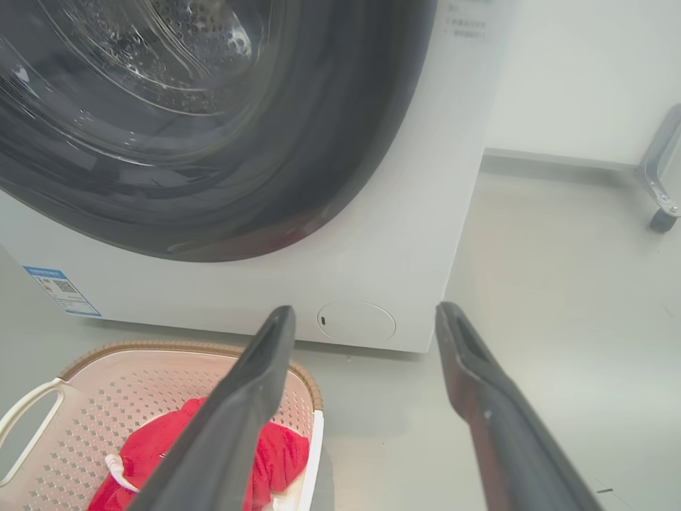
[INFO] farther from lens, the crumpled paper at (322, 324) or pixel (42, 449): Not in view
[INFO] distance from camera to the basket at (119, 386): 15.5 in
[INFO] estimated depth of the can at (331, 331): No can visible
